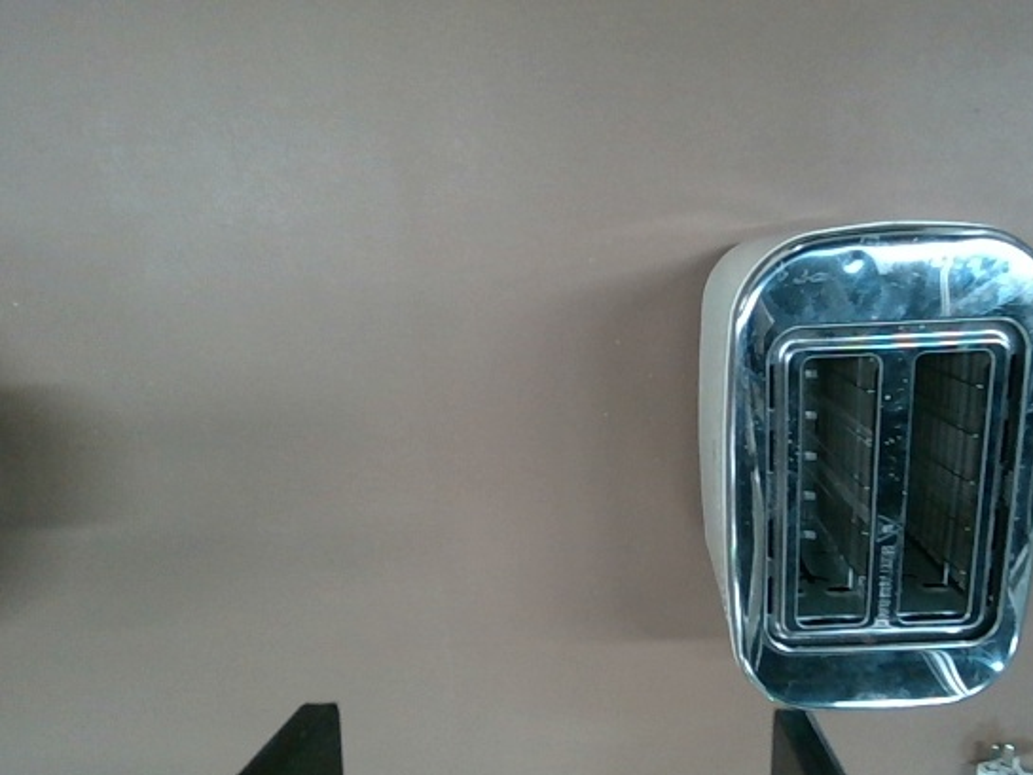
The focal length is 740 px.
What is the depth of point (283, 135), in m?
0.484
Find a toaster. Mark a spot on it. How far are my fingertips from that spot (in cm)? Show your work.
Where the fingertips would meet: at (563, 725), depth: about 16.4 cm
Toaster: at (882, 493), depth: about 35.8 cm
Ahead = object depth - fingertip depth = 35.8 - 16.4 = 19.4 cm
Right of the fingertips: about 14.3 cm
Down from the fingertips: about -4.2 cm
Total distance = sqrt(ahead^2 + right^2 + down^2) = sqrt(19.4^2 + 14.3^2 + (-4.2)^2) = 24.5 cm
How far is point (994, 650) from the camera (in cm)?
37.7
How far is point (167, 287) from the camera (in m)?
0.513
